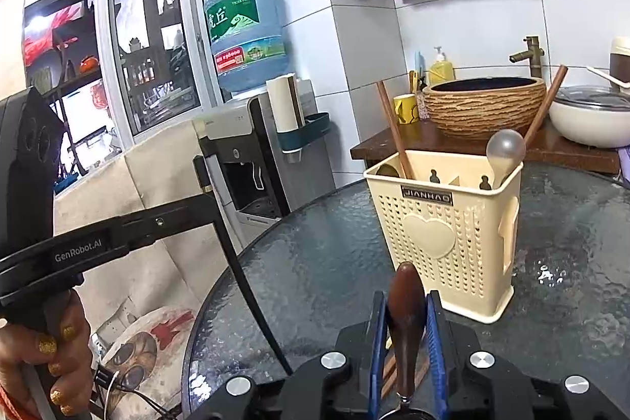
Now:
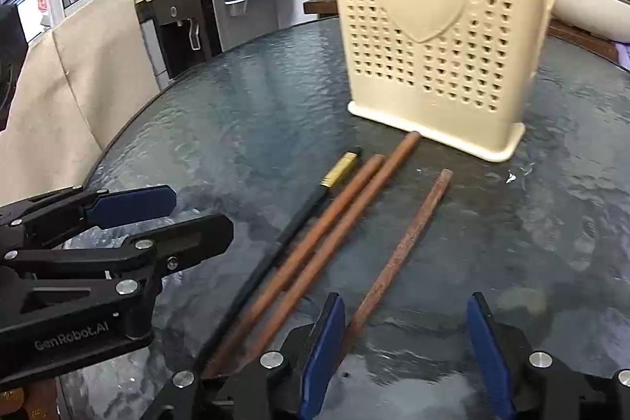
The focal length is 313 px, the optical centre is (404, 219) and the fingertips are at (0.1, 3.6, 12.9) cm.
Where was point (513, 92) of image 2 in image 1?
[491, 286]
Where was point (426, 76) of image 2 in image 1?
[441, 276]
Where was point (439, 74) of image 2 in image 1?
[448, 276]
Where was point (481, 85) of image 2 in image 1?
[472, 282]
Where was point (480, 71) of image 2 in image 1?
[470, 275]
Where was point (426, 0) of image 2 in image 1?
[433, 238]
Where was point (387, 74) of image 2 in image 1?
[418, 271]
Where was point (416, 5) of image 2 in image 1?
[428, 239]
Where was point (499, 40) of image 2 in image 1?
[477, 260]
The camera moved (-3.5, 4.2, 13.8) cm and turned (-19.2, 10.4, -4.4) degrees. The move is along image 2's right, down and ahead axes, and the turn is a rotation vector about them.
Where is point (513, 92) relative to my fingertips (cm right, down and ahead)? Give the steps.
In image 1: (491, 286)
Lens distortion: too large to triangulate
Estimated depth ≈ 16.1 cm
Right of the camera ≈ 6.3 cm
Down from the camera ≈ -7.3 cm
Offset = (right, down, depth) - fingertips = (6.3, -7.3, 16.1) - (0.1, 3.6, 12.9) = (6.2, -10.9, 3.2) cm
Is that point where the fingertips would close? no
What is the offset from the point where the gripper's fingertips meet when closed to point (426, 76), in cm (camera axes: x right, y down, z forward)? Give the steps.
In image 1: (441, 276)
Lens distortion: too large to triangulate
Estimated depth ≈ 18.4 cm
Right of the camera ≈ 1.4 cm
Down from the camera ≈ -9.0 cm
Offset = (right, down, depth) - fingertips = (1.4, -9.0, 18.4) - (0.1, 3.6, 12.9) = (1.3, -12.6, 5.5) cm
Is that point where the fingertips would close? no
